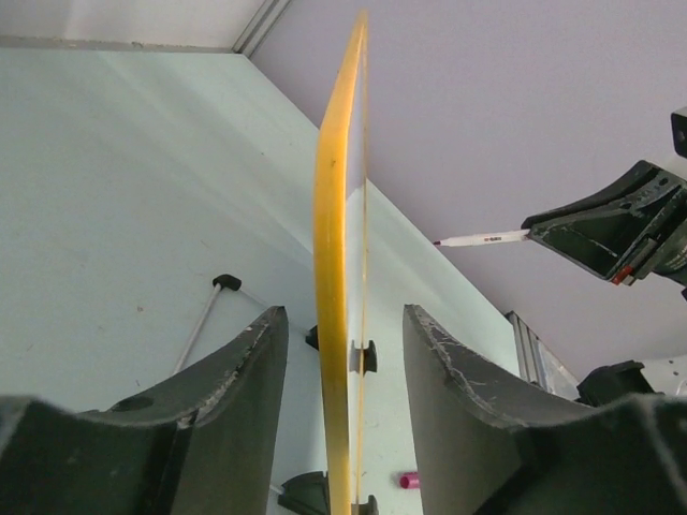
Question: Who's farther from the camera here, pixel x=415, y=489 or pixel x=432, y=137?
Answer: Pixel x=432, y=137.

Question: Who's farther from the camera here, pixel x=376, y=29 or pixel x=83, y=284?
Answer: Pixel x=376, y=29.

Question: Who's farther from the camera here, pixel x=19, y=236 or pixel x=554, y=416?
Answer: Pixel x=19, y=236.

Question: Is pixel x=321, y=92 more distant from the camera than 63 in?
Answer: No.

